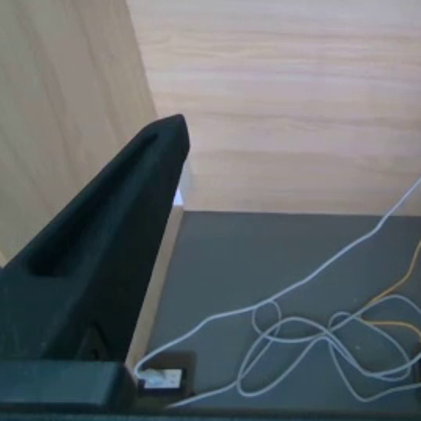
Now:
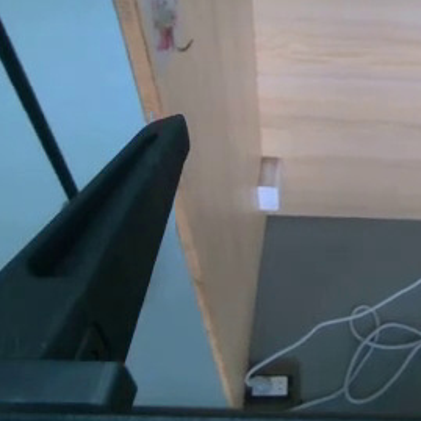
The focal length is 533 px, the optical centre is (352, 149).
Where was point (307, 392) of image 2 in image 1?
[199, 384]
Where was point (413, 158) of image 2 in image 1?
[317, 152]
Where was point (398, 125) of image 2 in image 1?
[294, 119]
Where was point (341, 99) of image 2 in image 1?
[232, 92]
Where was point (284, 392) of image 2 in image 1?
[176, 384]
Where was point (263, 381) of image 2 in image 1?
[155, 373]
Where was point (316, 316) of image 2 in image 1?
[219, 309]
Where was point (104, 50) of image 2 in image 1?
hidden
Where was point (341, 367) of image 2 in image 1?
[237, 358]
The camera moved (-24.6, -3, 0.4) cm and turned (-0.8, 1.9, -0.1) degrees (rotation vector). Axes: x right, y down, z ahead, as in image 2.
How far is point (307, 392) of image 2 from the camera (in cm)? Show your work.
Match in image 1: (199, 384)
Lens distortion: small
With the camera's turn undone = (199, 384) rotated by (0.8, -1.9, 0.1) degrees = (180, 377)
Disparity in x = 180 - 307 = -127 px
Pixels from centre = 180 - 352 = -172 px
Depth = (focal length * move right - pixels from centre * move ahead) / disparity = (533 * (-24.6) - (-172) * 0.4) / (-127) = (-13111.8 - (-68.8)) / (-127) = -13043 / (-127) = 102.7 cm
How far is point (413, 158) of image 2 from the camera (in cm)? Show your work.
Match in image 1: (317, 152)
Lens distortion: small
With the camera's turn undone = (317, 152) rotated by (0.8, -1.9, 0.1) degrees = (299, 144)
Disparity in x = 299 - 413 = -114 px
Pixels from centre = 299 - 352 = -53 px
Depth = (focal length * move right - pixels from centre * move ahead) / disparity = (533 * (-24.6) - (-53) * 0.4) / (-114) = (-13111.8 - (-21.2)) / (-114) = -13090.6 / (-114) = 114.8 cm
